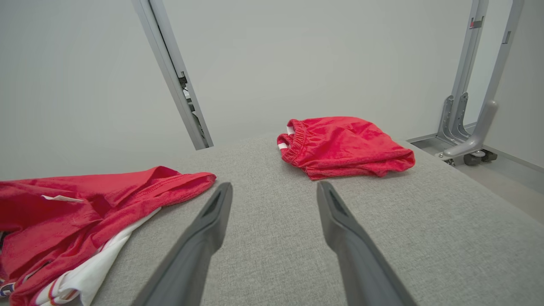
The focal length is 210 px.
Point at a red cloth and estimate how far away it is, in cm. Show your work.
Pixel: (337, 145)
Opposite edges: (280, 150), (397, 144)
Apparent span = sqrt((397 - 280)**2 + (150 - 144)**2) = 117 px
Real span ~ 16.4 cm
Depth = focal length * real span / apparent span = 210 * 16.4 / 117 = 29.4 cm
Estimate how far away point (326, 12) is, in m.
0.636
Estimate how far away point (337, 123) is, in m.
0.362
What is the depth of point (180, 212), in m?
0.272
